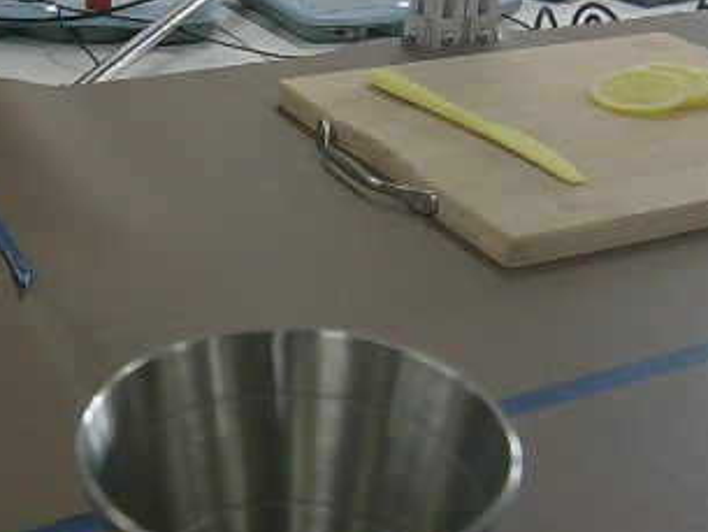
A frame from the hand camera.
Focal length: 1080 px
Check whether point (569,298) lies at a greater depth than point (356,59).
no
Is point (660,410) or point (669,49) the nearer one?
point (660,410)
Based on this photo, what's the distance between point (692,187) and point (356,59)? In inches, please.
10.6
Of the two, point (692,187) and point (370,326), which one is farther back?
point (692,187)
What's the distance to point (504,219) from the camera position? In inches, please.
20.9
I'd like to know the distance between point (569,298) and point (370,326). In inches, please.
3.8
